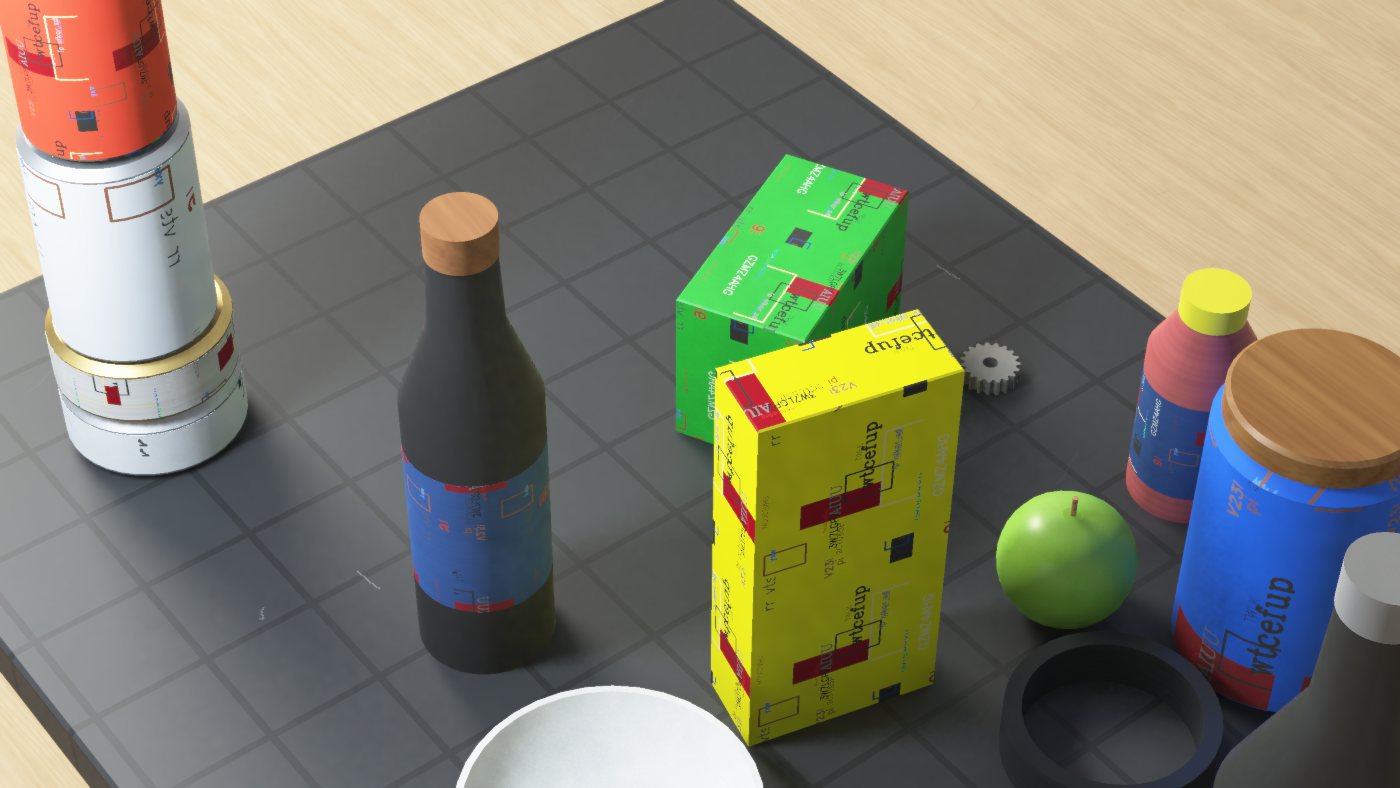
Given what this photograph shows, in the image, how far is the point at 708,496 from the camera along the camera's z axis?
4.065 ft

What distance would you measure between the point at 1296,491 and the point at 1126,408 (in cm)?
23.2

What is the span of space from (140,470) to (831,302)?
0.33 m

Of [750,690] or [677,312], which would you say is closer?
[750,690]

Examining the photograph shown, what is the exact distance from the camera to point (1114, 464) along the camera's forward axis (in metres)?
1.26

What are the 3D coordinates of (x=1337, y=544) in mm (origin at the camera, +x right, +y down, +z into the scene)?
(254, 60, 1068)

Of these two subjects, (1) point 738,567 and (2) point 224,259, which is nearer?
(1) point 738,567

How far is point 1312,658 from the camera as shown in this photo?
1.11 metres

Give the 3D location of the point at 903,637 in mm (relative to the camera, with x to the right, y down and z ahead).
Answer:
(85, 102, 1125)

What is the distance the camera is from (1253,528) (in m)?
1.08

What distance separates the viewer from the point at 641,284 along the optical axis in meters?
1.35

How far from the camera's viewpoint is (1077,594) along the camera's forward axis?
1145mm

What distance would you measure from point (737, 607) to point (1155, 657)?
0.19 m

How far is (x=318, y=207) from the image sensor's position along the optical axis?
1391mm

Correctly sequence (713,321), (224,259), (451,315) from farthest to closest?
1. (224,259)
2. (713,321)
3. (451,315)

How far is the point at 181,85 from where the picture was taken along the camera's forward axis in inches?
105.92

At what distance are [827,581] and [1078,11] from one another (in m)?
1.81
